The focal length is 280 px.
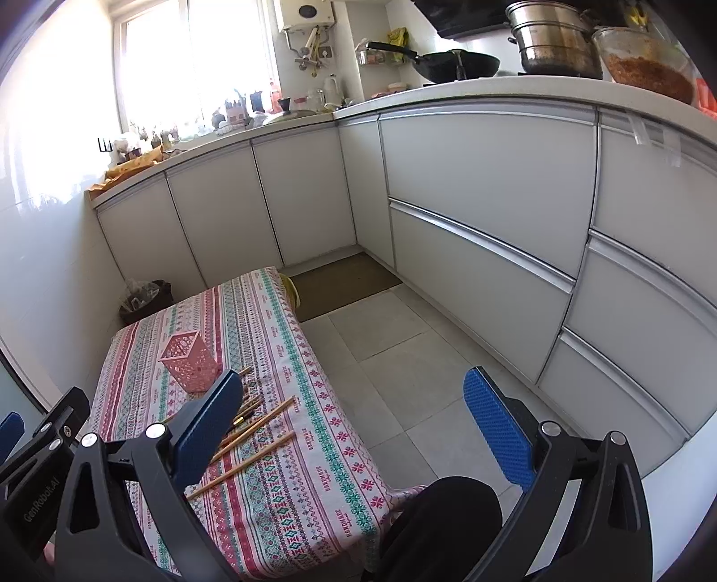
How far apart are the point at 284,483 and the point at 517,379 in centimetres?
71.0

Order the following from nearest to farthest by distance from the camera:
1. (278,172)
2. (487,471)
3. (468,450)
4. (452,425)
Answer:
(487,471) < (468,450) < (452,425) < (278,172)

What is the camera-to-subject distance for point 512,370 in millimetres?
668

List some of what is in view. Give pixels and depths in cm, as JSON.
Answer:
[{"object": "tiled floor", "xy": [390, 358], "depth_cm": 87.3}]

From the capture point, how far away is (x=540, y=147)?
35.6 centimetres

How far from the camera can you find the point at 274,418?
1.293 feet

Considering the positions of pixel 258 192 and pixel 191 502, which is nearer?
pixel 191 502

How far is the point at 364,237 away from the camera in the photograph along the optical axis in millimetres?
1315

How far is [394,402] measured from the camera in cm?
73.3

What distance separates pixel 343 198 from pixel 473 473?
4.022 feet

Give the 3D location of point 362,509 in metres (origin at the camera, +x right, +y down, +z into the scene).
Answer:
(0.011, 0.257, 0.260)

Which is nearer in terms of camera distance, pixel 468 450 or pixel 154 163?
pixel 468 450

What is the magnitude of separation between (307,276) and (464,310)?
84.0 cm

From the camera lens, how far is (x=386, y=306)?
109.6cm

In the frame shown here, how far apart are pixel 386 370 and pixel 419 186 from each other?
57.0cm

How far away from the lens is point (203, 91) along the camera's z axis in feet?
3.88

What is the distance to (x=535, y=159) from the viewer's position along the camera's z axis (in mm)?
380

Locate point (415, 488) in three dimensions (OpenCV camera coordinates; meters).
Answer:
(0.091, 0.283, 0.330)
